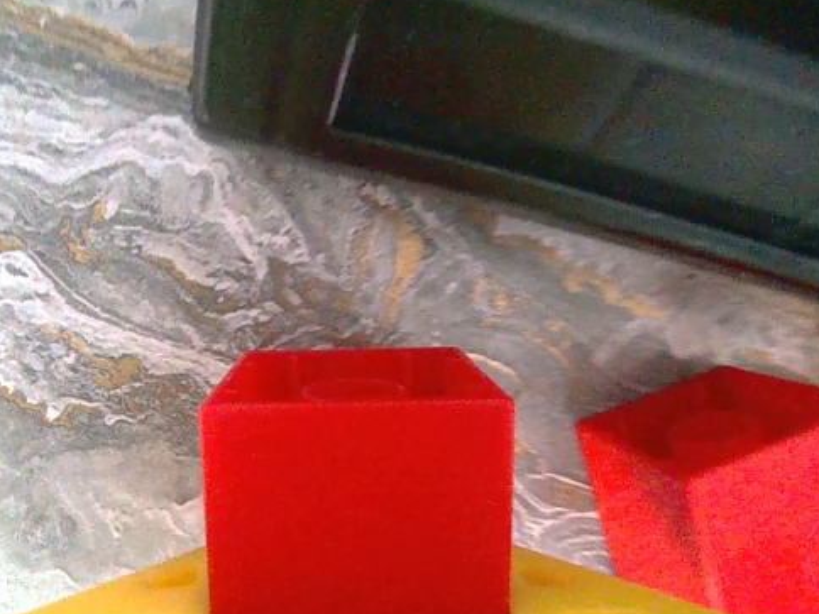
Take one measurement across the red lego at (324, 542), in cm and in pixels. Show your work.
Physical size ≈ 3.0 cm
Opposite edges: (208, 542), (510, 542)
Apparent size = 510 - 208 = 302 px
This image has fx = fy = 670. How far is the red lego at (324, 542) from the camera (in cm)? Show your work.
Depth = focal length · physical size / apparent size = 670 · 3.0 / 302 = 6.7 cm
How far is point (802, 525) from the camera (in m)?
0.091
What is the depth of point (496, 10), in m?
0.064
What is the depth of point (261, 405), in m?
0.063
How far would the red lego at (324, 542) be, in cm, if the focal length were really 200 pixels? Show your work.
Depth = focal length · physical size / apparent size = 200 · 3.0 / 302 = 2.0 cm
